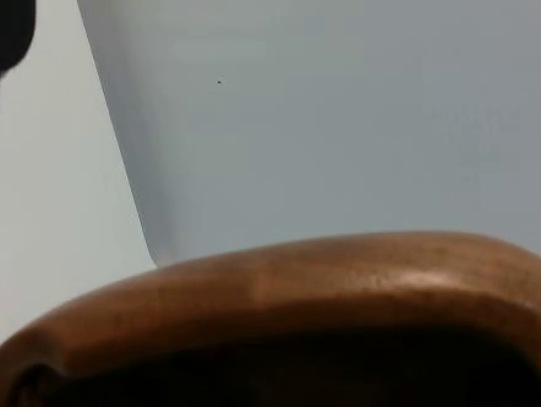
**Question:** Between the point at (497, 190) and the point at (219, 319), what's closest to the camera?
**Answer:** The point at (219, 319), I think.

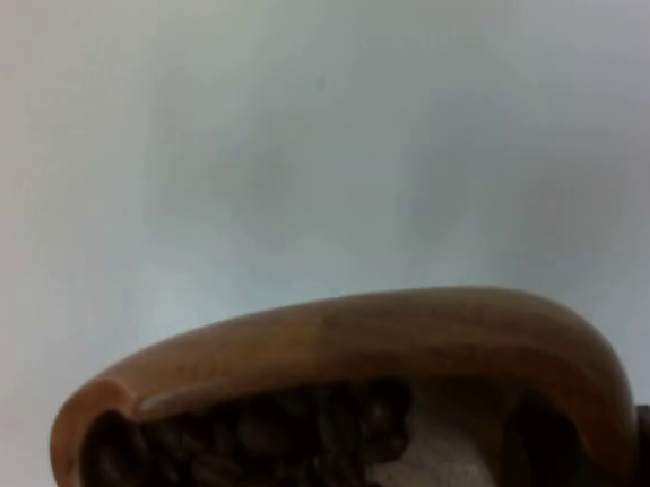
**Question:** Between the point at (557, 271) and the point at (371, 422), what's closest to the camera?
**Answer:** The point at (371, 422), I think.

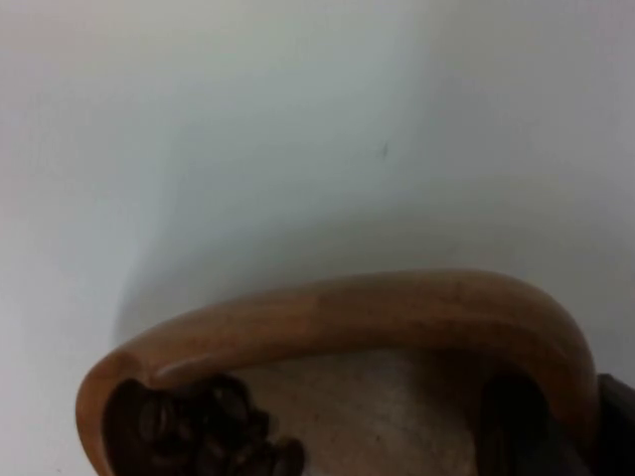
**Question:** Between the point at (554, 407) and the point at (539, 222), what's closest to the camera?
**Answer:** The point at (554, 407), I think.

